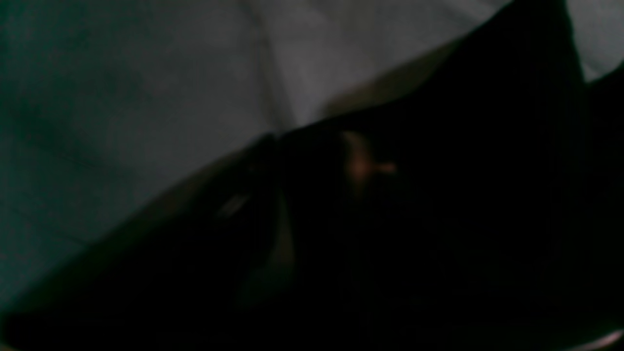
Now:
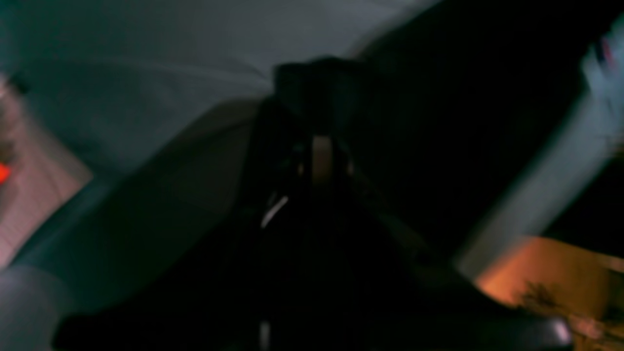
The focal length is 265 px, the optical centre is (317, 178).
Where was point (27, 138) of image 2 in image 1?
out of view
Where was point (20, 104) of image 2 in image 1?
out of view
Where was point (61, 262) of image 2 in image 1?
out of view
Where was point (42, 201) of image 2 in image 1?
out of view
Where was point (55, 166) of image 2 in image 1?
out of view
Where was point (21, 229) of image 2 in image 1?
out of view
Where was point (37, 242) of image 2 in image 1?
out of view
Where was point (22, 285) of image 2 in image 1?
out of view
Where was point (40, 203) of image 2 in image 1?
out of view
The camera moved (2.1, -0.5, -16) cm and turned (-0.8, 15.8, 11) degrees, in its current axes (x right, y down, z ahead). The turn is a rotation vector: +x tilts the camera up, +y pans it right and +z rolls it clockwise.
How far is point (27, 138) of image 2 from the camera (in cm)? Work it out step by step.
Match in image 1: out of view, so can't triangulate
Estimated depth ≈ 19.1 cm
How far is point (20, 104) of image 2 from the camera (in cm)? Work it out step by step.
Match in image 1: out of view, so can't triangulate
Estimated depth ≈ 18.7 cm
